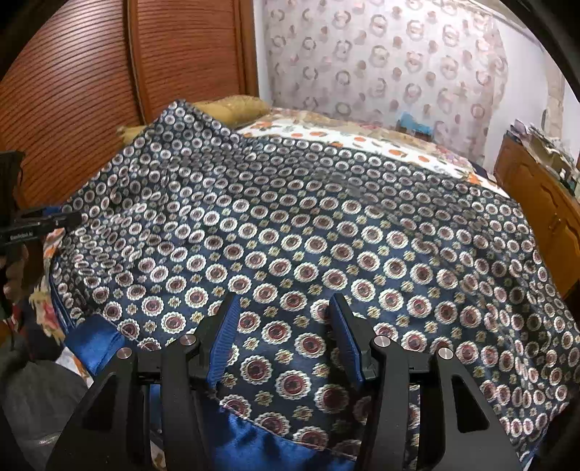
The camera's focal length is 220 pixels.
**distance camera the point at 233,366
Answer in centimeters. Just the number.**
10.7

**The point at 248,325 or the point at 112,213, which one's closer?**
point at 248,325

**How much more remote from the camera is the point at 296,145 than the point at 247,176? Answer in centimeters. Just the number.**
4.7

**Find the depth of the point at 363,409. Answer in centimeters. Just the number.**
8.5

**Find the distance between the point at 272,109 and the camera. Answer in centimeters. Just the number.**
133.3

